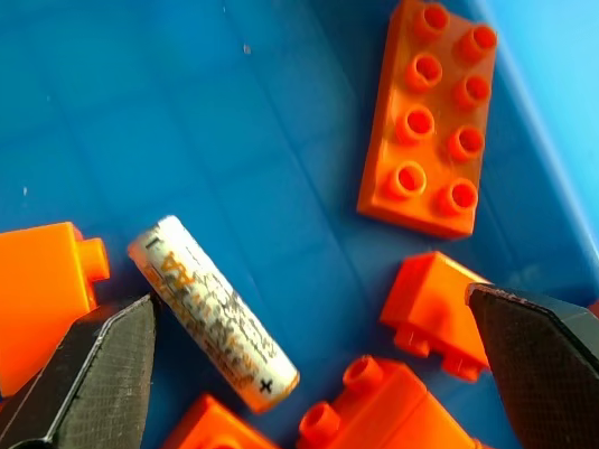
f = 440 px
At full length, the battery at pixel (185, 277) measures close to 46 mm.
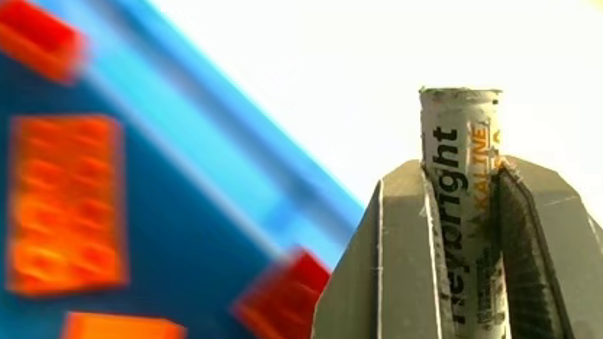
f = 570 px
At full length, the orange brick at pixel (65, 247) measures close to 62 mm.
